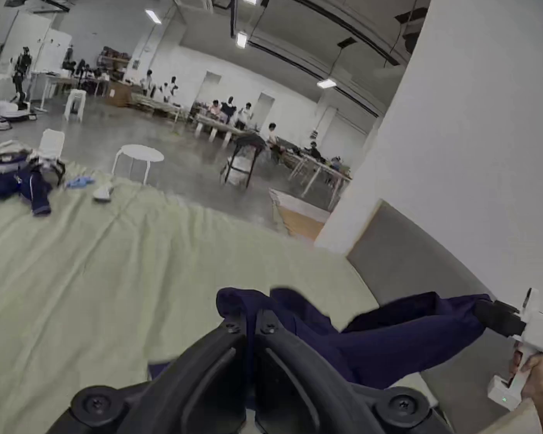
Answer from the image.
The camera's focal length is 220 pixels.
Q: Is the spot at pixel <79, 103> located more distant from the camera compared to the spot at pixel <167, 274>?
A: Yes
Q: Quick check: how far is the spot at pixel <378, 191> from the spot at pixel <371, 248>? Use a full sentence.
A: The distance separating the spot at pixel <378, 191> and the spot at pixel <371, 248> is roughly 0.40 m.
Q: Out of the spot at pixel <378, 191> and the spot at pixel <413, 260>, which one is the farther away? Use a full sentence.
A: Between the spot at pixel <378, 191> and the spot at pixel <413, 260>, the greater distance from the camera belongs to the spot at pixel <378, 191>.
Q: Is it the case that the spot at pixel <371, 248> is closer to the camera than the spot at pixel <191, 168>?
A: Yes
Q: the depth at the spot at pixel <247, 189>? Use a full sentence.
A: From the viewpoint of this photo, the spot at pixel <247, 189> is 3.28 m away.
Q: What distance separates the spot at pixel <167, 274> from the spot at pixel <79, 103>? Use a full sentence.
A: From the spot at pixel <167, 274> to the spot at pixel <79, 103> it is 4.38 m.
